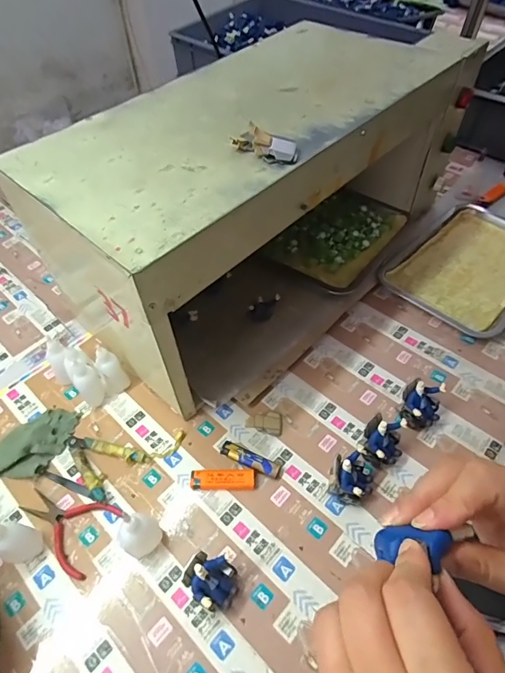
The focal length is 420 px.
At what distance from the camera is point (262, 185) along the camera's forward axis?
1.440 feet

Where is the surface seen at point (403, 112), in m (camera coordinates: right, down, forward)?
(0.198, -0.295, 0.564)

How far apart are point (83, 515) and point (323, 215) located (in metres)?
0.628

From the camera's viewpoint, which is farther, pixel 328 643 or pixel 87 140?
pixel 87 140

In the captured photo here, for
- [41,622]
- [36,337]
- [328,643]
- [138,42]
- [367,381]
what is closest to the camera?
[328,643]

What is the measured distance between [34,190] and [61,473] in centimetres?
34.4

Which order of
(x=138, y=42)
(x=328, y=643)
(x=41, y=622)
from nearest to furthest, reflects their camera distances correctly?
(x=328, y=643) → (x=41, y=622) → (x=138, y=42)

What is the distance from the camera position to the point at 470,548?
20.2 cm

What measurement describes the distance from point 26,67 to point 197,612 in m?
2.190

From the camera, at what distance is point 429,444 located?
1.774 feet

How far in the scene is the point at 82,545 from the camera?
0.474 m

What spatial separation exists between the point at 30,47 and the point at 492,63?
5.743ft

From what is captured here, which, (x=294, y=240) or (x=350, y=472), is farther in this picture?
(x=294, y=240)

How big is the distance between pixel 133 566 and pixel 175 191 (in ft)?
1.357

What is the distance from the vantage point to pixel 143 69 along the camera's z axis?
198.2 cm

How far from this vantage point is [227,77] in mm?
605

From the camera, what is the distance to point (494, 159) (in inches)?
36.70

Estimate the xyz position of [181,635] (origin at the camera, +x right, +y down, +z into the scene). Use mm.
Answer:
(-73, 308, 418)

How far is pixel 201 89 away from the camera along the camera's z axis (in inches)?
23.23

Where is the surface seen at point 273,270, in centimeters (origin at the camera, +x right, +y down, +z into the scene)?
(3.5, -11.2, 71.6)

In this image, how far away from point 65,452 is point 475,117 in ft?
3.295

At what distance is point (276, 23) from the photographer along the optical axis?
1.301 metres

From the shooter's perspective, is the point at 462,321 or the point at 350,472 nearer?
the point at 350,472
